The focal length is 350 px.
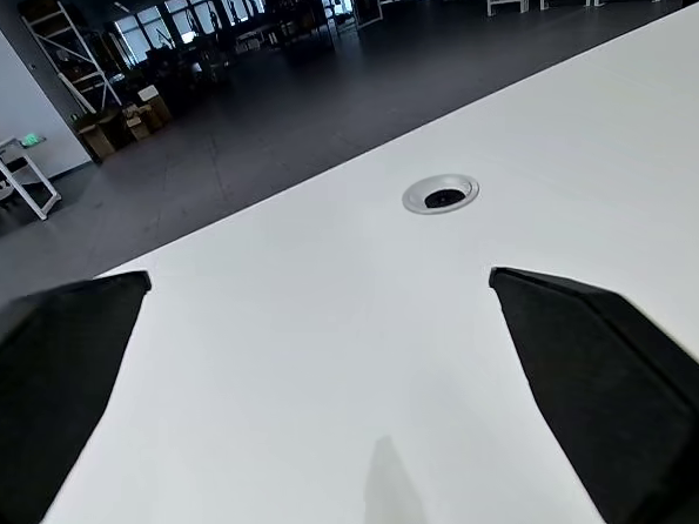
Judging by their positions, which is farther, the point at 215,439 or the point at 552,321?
the point at 215,439

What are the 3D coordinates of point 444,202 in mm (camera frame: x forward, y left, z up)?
(294, -78, 49)

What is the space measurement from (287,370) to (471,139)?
290 millimetres

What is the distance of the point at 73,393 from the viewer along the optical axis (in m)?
0.068

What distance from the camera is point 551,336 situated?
0.236 ft

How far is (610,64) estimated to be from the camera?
1.291 feet

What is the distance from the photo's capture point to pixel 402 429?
0.542ft

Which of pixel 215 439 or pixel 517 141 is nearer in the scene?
pixel 215 439

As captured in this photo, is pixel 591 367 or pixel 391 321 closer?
pixel 591 367

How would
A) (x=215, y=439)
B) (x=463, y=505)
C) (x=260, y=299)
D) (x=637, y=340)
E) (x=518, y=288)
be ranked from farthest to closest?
(x=260, y=299) → (x=215, y=439) → (x=463, y=505) → (x=518, y=288) → (x=637, y=340)

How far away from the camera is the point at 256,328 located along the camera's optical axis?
0.247 meters

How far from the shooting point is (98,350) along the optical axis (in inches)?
3.03

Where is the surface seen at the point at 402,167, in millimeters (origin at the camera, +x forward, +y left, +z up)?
(361, -53, 95)

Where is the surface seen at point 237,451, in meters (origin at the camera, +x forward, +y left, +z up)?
(0.183, 0.058, -0.100)

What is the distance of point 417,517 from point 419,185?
25.7cm

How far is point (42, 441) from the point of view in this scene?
60 millimetres

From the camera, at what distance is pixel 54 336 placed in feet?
0.210

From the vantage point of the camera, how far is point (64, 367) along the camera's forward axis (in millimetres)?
66

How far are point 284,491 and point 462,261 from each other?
16.9cm

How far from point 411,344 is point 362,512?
85 mm

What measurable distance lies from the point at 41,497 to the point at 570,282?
0.105 meters

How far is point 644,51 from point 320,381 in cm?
49.1

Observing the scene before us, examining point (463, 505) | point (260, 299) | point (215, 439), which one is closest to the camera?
point (463, 505)
